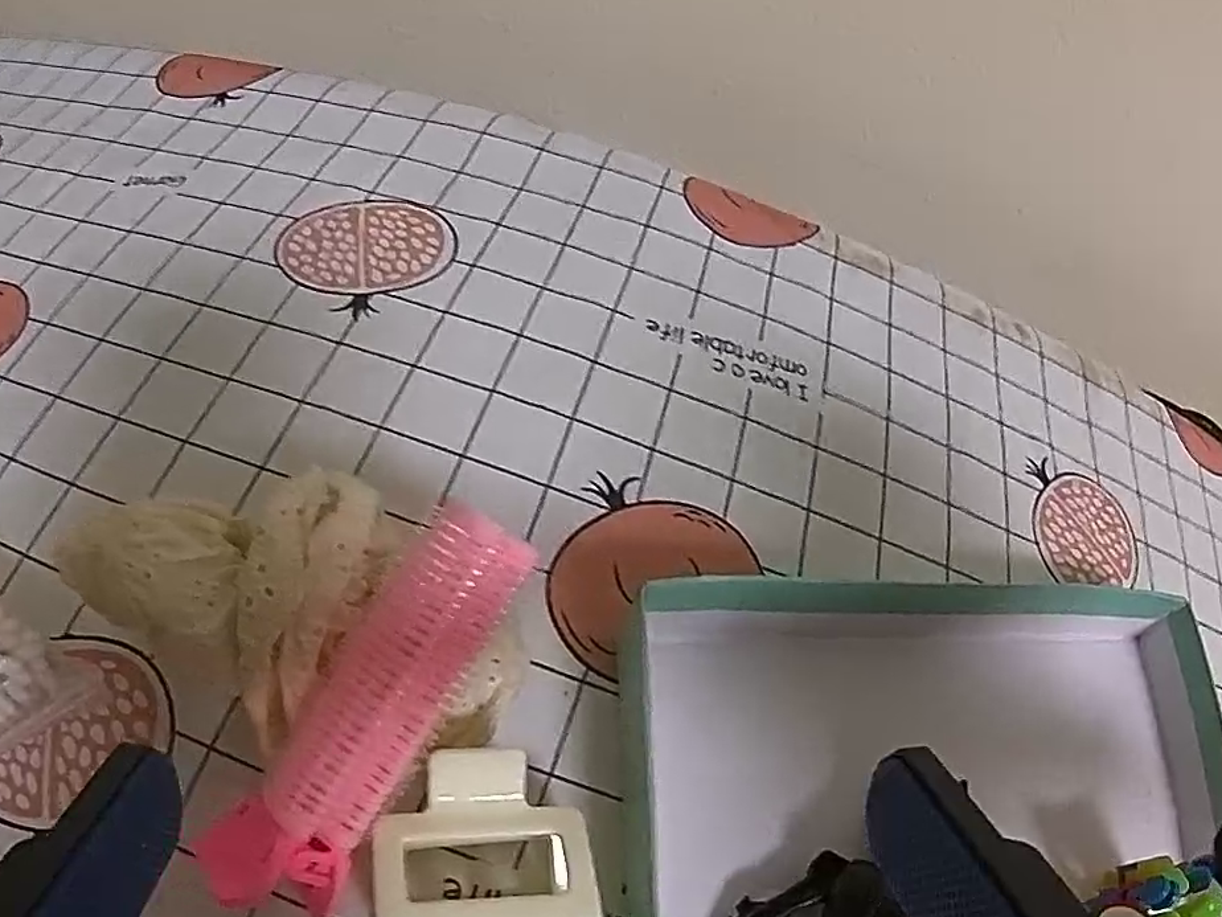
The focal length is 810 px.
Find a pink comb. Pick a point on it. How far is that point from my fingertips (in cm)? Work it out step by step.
Where the fingertips would meet: pixel (516, 733), depth ≈ 13.1 cm
Pink comb: pixel (372, 712), depth ≈ 16.6 cm
Ahead = object depth - fingertip depth = 16.6 - 13.1 = 3.5 cm
Right of the fingertips ≈ -3.0 cm
Down from the fingertips ≈ 0.5 cm
Straight-line distance = sqrt(ahead^2 + right^2 + down^2) = sqrt(3.5^2 + (-3.0)^2 + 0.5^2) = 4.6 cm
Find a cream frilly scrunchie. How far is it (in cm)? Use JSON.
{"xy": [269, 588], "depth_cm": 17.6}
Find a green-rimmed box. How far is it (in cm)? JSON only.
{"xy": [1069, 700], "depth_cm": 23.7}
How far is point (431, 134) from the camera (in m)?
0.353
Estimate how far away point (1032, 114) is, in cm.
30.9
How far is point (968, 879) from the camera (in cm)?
7.9
